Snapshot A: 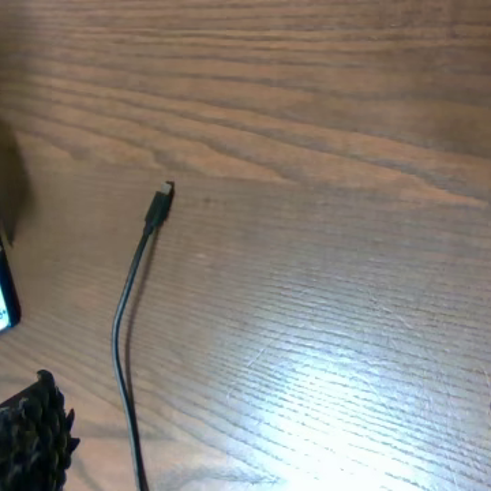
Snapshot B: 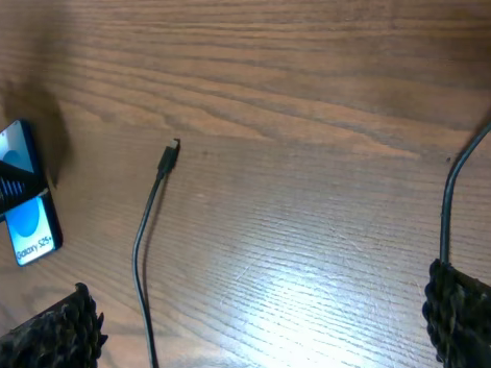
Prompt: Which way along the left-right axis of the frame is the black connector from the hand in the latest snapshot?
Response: left

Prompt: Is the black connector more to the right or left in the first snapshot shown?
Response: left

